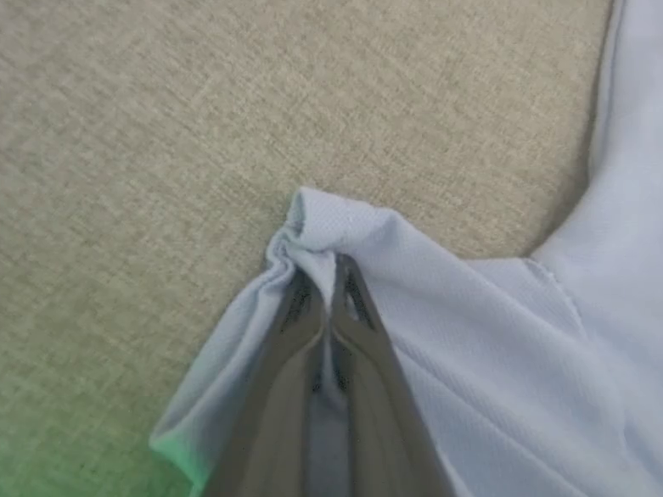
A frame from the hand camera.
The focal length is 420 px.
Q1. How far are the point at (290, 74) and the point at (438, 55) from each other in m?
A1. 0.046 metres

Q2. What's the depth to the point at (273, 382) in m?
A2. 0.069 metres

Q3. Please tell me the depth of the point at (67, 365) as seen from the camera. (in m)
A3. 0.074 metres

